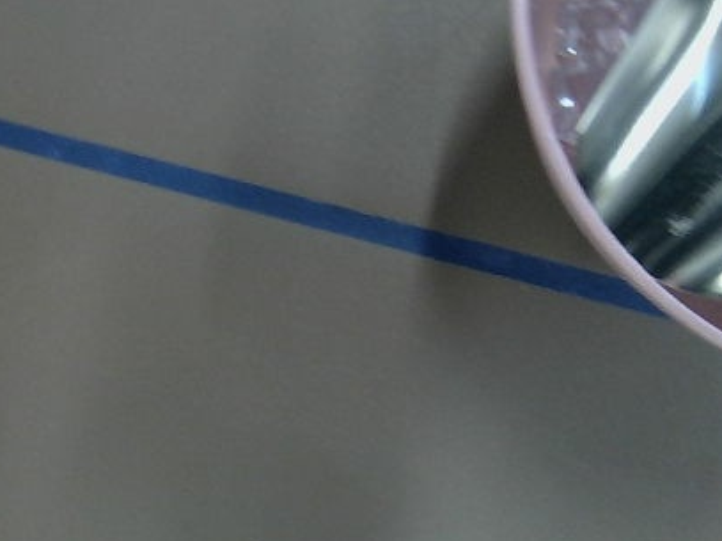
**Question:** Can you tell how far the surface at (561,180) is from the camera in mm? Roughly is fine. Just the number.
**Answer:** 210

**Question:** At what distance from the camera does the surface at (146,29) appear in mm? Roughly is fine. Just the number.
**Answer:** 311

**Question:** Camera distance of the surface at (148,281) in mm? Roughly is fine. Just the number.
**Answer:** 307

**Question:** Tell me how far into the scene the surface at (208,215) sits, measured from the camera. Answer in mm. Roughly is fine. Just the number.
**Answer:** 307

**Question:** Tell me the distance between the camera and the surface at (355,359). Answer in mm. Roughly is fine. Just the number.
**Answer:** 302

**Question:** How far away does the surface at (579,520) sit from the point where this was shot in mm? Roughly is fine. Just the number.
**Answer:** 296

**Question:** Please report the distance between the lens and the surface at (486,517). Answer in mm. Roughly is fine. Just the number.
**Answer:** 298

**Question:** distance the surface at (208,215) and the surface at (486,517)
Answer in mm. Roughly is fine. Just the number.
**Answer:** 151

